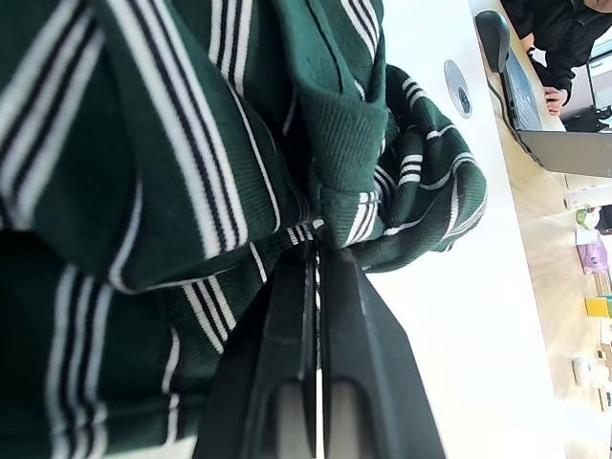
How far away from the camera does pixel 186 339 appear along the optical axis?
8.2 cm

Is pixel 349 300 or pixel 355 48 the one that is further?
pixel 355 48

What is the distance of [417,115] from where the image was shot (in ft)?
0.387

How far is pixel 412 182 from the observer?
0.356 ft

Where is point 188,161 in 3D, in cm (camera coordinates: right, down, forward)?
(-2.5, -1.6, 6.0)

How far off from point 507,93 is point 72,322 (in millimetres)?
662

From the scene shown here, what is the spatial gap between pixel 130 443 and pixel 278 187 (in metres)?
0.073

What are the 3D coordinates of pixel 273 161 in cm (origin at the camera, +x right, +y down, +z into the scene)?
(-1.0, -2.1, 7.7)

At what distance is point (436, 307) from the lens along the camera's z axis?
207 millimetres

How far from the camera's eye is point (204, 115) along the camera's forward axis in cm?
6.2

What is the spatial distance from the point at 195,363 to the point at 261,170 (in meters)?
0.057

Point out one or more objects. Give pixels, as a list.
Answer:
- dark laptop [520, 87]
- pale wooden desk [564, 249]

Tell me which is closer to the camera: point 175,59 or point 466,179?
point 175,59

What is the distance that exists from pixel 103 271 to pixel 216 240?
2.5 cm

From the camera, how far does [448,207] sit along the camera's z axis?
0.102 meters

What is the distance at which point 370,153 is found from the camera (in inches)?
3.03

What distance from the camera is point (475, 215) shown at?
0.345 ft

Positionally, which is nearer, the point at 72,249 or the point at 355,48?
the point at 72,249
